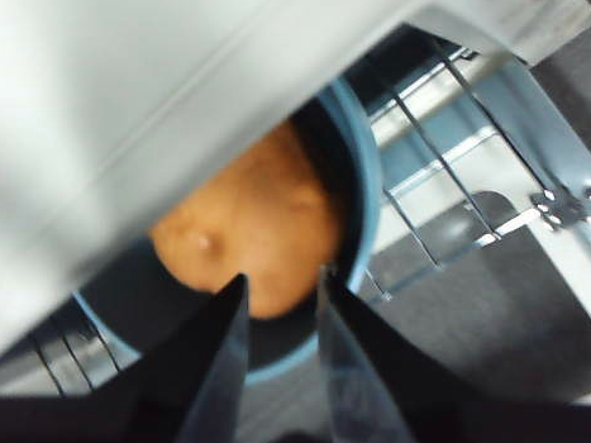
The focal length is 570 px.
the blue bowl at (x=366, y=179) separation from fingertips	41 mm
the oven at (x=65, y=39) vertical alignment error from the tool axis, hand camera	59 mm up
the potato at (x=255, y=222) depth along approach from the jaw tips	36 mm
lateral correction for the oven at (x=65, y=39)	left
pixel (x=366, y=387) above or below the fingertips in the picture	below
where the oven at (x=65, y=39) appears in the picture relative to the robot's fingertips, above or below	above
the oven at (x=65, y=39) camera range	94 mm
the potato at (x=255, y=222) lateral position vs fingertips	10 mm to the left
